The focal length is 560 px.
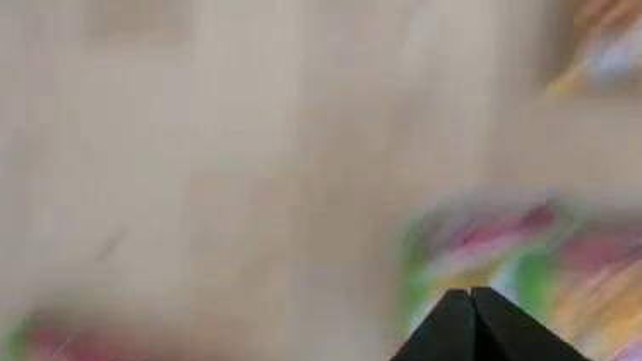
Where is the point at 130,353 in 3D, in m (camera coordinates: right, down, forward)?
(-0.091, 0.084, 0.281)

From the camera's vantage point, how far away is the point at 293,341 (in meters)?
0.28

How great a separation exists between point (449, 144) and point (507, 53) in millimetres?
51

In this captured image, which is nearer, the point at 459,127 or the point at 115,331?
the point at 459,127

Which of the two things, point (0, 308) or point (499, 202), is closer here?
point (499, 202)

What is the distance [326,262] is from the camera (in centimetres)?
27.7

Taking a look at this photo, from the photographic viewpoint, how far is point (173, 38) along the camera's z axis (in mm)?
268

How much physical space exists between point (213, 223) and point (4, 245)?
0.10 m

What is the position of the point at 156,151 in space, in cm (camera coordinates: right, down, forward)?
(-7.5, -1.3, 27.5)

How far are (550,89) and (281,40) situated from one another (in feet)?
0.43

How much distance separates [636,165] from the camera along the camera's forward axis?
26.0 centimetres

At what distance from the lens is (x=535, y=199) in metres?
0.27

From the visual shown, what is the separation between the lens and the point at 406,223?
0.27 m

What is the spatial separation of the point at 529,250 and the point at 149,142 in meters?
0.18

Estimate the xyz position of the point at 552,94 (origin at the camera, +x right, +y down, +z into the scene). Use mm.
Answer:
(113, -42, 259)

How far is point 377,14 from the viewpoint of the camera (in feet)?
0.86

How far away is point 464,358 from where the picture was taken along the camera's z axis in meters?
0.07

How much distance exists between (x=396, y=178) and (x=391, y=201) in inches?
0.44

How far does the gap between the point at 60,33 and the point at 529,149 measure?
0.729ft

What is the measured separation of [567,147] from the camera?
262mm
